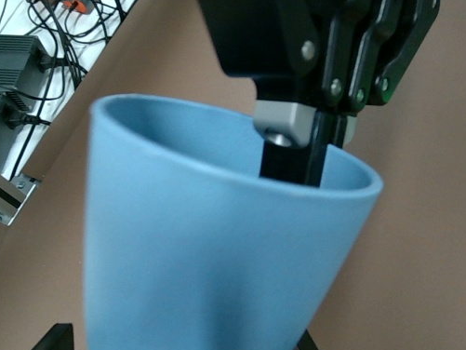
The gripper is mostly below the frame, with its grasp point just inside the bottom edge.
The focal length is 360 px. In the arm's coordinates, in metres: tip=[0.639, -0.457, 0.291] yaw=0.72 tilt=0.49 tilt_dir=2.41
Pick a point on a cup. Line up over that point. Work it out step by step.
Cup: at (213, 260)
Spot straight below the gripper: (182, 333)
Offset right in the image ≈ 0.019 m
Offset up in the image ≈ 0.016 m
Image right, in the arm's axes = (cos(yaw), sin(yaw)) = (cos(0.72), sin(0.72)) = (0.752, 0.659)
Image up, in the arm's axes = (-sin(yaw), cos(yaw)) = (-0.659, 0.752)
Move = offset right × image right + offset up × image up = 0.019 × (0.752, 0.659) + 0.016 × (-0.659, 0.752) = (0.004, 0.025) m
Target = tip + move = (0.639, -0.457) + (0.004, 0.025) = (0.643, -0.432) m
Length of the move = √(0.004² + 0.025²) = 0.025 m
Lined up to begin with (within 0.02 m)? 0.025 ≥ 0.02, so no
